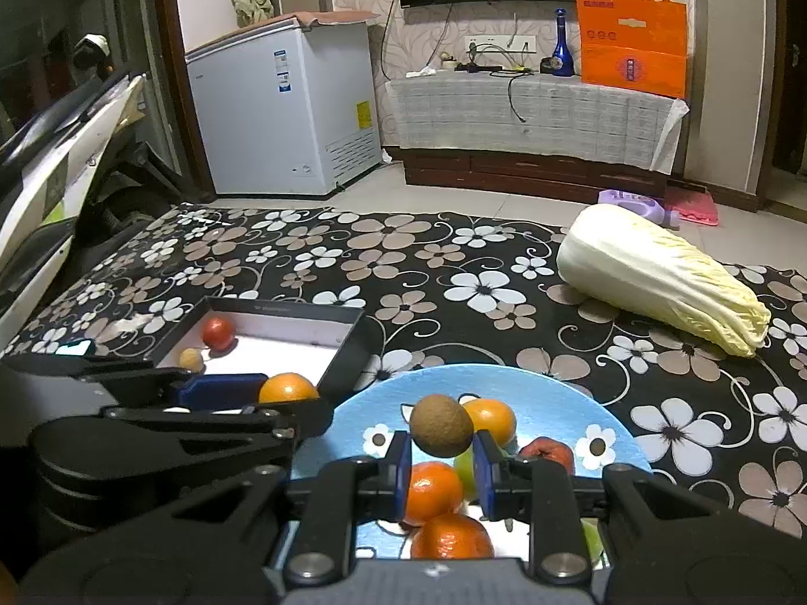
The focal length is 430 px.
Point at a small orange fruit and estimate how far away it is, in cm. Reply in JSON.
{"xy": [491, 414], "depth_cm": 25.0}
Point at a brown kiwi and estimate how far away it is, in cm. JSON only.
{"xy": [439, 422], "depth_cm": 14.6}
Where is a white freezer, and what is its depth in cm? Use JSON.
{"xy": [281, 94], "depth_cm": 161.2}
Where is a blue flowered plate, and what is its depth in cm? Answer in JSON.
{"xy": [546, 407], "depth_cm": 26.5}
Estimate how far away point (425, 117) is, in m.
1.691
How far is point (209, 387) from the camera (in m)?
0.190
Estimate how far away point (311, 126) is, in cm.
167.6
